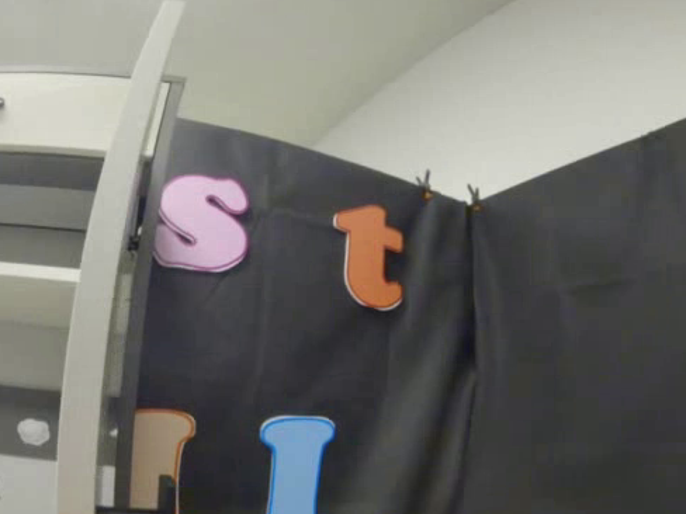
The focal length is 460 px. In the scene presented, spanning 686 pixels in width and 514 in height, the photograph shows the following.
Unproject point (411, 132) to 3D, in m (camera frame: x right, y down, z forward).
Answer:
(0.246, -0.487, 1.493)

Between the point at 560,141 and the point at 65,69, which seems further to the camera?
the point at 560,141

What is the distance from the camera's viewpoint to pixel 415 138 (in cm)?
146.9

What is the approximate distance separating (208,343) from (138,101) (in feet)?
2.050

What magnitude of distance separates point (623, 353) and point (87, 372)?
2.741ft

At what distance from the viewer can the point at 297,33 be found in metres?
1.395

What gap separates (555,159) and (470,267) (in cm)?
38.0

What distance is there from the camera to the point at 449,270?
41.96 inches

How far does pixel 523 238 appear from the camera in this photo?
98.5 centimetres

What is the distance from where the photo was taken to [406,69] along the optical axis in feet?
5.187

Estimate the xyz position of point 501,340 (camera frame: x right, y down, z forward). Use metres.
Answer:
(0.357, 0.191, 0.946)

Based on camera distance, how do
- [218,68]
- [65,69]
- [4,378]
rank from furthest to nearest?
1. [218,68]
2. [4,378]
3. [65,69]

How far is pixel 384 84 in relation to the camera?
1.672 meters

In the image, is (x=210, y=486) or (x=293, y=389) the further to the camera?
(x=293, y=389)

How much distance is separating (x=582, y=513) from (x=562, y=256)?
564mm

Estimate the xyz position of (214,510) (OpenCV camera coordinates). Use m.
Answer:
(-0.212, 0.505, 0.650)

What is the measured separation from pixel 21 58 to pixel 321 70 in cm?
111.5

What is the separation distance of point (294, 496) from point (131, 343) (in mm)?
566

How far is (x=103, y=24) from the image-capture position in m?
1.217

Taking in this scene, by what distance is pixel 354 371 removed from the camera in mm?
863

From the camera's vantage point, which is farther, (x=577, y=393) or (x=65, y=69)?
(x=577, y=393)

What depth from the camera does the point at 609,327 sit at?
738mm

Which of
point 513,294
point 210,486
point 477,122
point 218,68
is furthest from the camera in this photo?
point 218,68
